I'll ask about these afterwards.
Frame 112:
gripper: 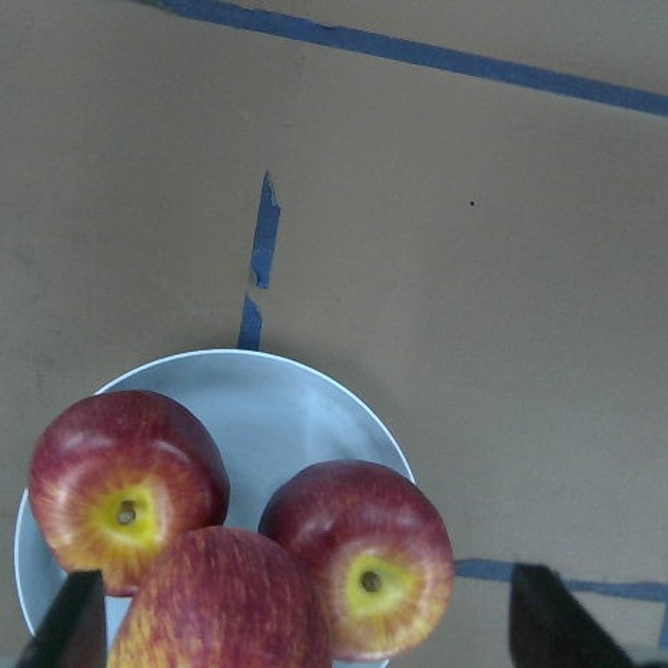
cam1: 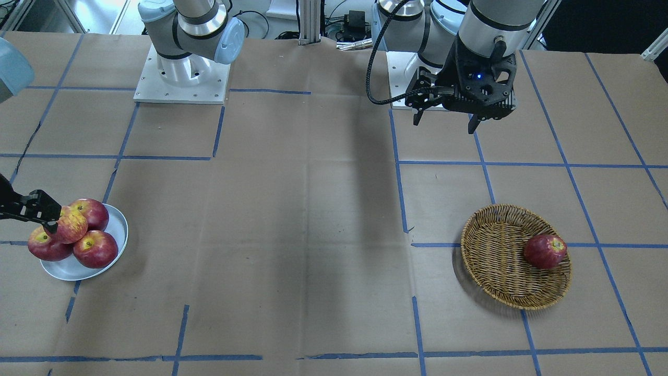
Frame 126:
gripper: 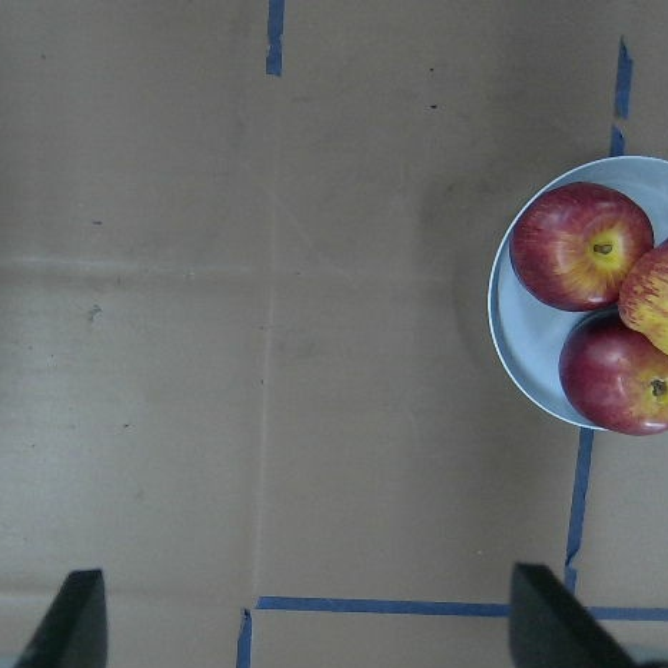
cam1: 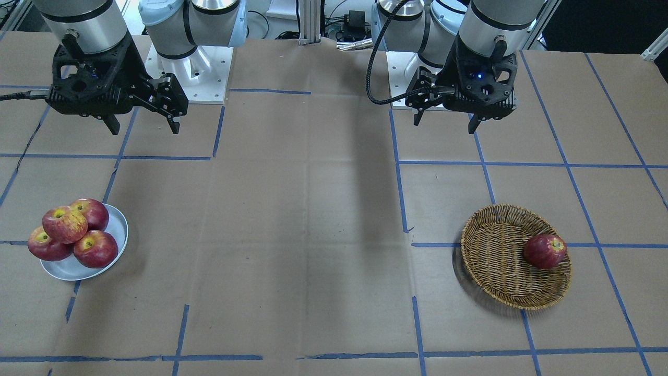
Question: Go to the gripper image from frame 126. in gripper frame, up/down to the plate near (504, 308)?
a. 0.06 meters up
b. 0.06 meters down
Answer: a.

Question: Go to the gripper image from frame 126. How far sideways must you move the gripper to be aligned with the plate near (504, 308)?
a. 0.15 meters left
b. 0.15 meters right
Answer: b.

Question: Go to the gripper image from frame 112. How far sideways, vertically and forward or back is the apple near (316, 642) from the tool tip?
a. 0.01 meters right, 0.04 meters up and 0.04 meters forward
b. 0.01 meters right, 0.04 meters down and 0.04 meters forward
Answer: b.

